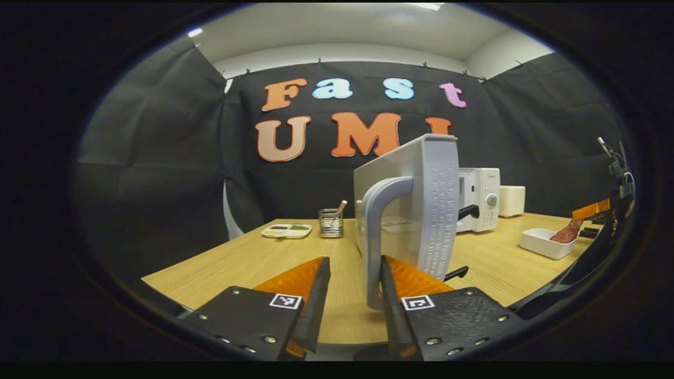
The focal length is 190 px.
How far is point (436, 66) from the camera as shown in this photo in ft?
3.236

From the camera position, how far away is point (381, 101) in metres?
0.944

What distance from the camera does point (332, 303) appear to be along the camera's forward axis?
226 mm

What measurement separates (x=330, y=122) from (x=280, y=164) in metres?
0.368

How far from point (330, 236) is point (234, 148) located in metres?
0.847

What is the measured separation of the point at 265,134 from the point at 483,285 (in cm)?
112.8

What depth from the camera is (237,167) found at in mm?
989

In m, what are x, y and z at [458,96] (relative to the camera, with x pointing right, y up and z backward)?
(0.763, 0.679, -0.863)

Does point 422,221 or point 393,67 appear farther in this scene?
point 393,67

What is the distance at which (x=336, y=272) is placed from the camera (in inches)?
13.11

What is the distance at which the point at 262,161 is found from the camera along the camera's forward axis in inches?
38.19

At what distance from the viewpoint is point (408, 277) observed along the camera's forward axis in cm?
10.3

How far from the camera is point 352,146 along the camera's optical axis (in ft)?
3.094

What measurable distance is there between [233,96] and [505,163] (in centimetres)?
189.4

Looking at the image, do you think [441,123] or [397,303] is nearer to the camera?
[397,303]

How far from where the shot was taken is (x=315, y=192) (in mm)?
972

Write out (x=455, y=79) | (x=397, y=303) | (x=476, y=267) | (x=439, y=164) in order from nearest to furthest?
(x=397, y=303), (x=439, y=164), (x=476, y=267), (x=455, y=79)

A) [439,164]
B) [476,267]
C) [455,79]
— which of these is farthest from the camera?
[455,79]

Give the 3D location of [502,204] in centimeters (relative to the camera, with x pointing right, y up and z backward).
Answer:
(64.8, -7.2, -51.9)

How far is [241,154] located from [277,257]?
843 mm

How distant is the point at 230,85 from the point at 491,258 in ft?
5.420

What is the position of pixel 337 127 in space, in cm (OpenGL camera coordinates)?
(-0.2, 37.1, -93.5)

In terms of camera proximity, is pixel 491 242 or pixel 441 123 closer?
pixel 491 242
